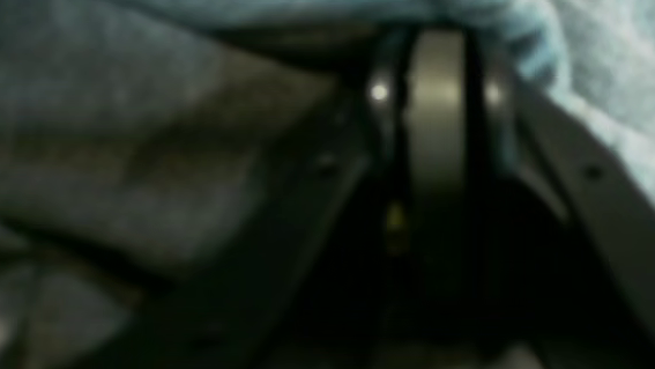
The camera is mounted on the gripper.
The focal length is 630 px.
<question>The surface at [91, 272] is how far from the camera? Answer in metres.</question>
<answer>It's roughly 0.117m from the lens.</answer>
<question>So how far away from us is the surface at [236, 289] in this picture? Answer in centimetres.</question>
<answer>The surface at [236, 289] sits about 6.9cm away.</answer>
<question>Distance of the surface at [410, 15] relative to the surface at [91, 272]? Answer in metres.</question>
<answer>Estimated: 0.068m.</answer>
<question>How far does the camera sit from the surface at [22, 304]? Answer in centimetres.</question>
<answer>It's 11.7cm away.</answer>
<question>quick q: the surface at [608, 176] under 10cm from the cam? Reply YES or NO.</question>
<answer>YES</answer>
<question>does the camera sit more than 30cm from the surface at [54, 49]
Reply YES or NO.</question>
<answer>NO</answer>
